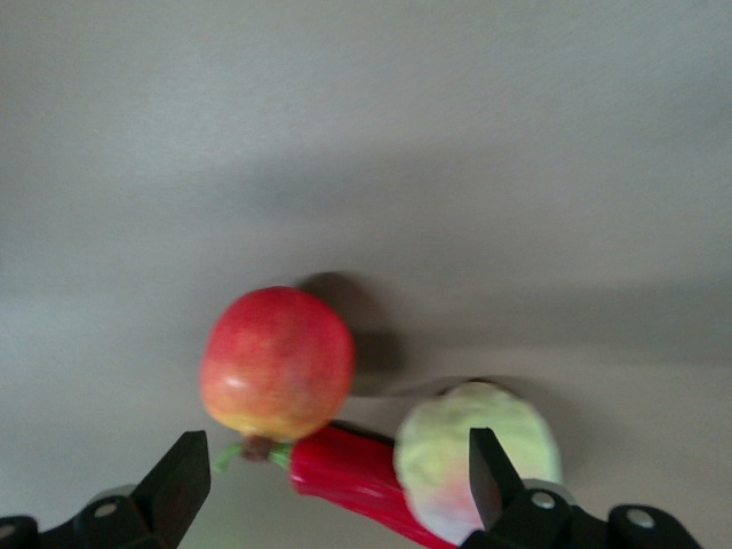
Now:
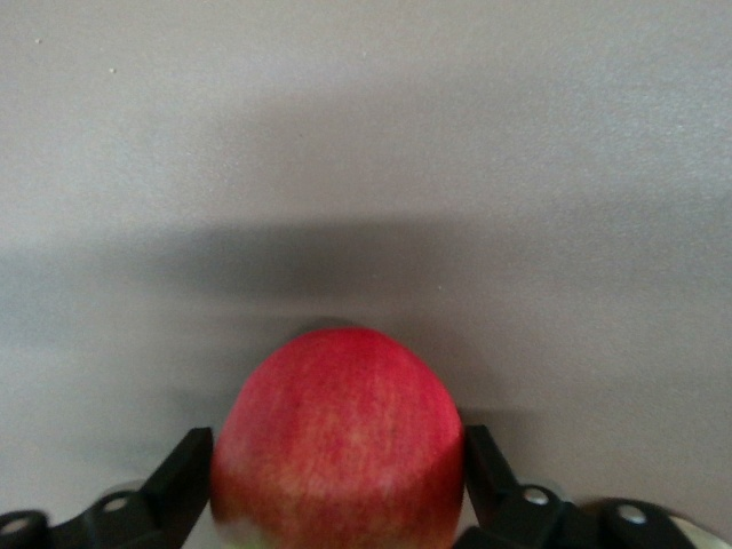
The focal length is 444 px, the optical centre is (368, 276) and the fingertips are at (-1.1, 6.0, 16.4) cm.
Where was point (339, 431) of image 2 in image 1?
[257, 342]
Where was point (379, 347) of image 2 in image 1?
[281, 296]
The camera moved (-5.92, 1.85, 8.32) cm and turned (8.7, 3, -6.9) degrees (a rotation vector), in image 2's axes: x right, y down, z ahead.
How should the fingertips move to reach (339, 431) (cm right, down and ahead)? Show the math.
In image 1: (257, 342)
Lens distortion: small
With the camera's turn undone = (257, 342) rotated by (-8.7, -3, 6.9) degrees = (216, 398)
Disparity in x = 216 − 339 = -123 px
Pixels from centre = 216 − 368 = -152 px
Depth = (focal length × move right − pixels from centre × move ahead) / disparity = (444 × (-5.92) − (-152) × 8.32) / (-123) = (-2628.48 − (-1264.64)) / (-123) = -1363.84 / (-123) = 11.1 cm
Right of the camera = (x − centre x) × depth / focal length = (339 − 368) × 11.1 / 444 = -0.7 cm
Down from the camera = (y − centre y) × depth / focal length = (431 − 276) × 11.1 / 444 = 3.9 cm
Offset = (right, down, depth) − fingertips = (-0.7, 3.9, 11.1) − (-1.1, 6.0, 16.4) = (0.4, -2.1, -5.3) cm
Is that point where the fingertips would close? no
